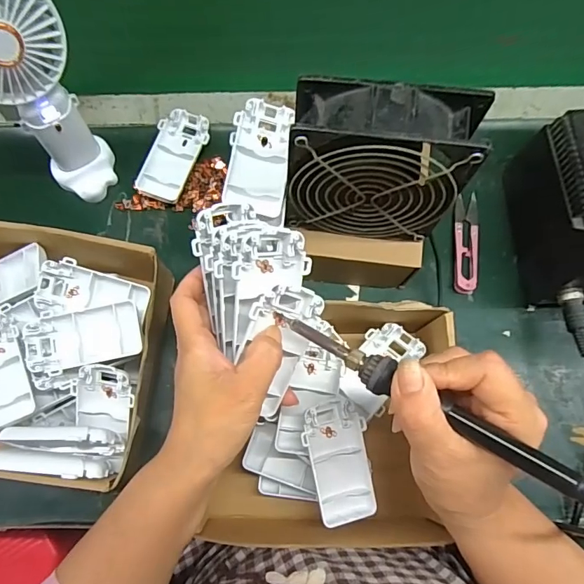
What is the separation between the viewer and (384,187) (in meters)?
0.324

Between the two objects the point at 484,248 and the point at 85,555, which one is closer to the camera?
the point at 85,555

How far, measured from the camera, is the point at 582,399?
1.353ft

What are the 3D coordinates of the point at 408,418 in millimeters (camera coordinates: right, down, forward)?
(60, 71, 230)

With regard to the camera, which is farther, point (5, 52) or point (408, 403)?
point (5, 52)

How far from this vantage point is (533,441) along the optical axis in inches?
9.11

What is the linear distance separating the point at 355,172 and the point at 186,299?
0.469 ft

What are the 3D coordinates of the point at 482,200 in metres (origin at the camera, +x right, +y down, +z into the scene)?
(0.183, -0.082, 0.474)

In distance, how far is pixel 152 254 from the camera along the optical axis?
1.154ft

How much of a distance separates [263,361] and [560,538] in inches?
9.04

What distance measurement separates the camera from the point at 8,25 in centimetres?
30.9

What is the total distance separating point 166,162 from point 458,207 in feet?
0.957

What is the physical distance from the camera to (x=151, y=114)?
0.472 metres

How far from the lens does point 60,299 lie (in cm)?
35.0

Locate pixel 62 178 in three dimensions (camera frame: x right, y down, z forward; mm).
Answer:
(-234, -109, 433)

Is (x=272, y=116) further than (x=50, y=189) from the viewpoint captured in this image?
No

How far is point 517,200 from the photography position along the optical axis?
46.1 centimetres

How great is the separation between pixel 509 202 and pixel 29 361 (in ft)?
1.538

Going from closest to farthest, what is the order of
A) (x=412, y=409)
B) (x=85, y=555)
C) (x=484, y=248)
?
(x=412, y=409) → (x=85, y=555) → (x=484, y=248)

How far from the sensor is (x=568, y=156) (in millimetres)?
401

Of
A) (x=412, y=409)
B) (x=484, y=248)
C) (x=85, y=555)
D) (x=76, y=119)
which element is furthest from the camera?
(x=484, y=248)

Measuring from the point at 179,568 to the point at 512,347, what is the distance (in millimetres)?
402

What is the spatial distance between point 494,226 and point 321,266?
0.581ft
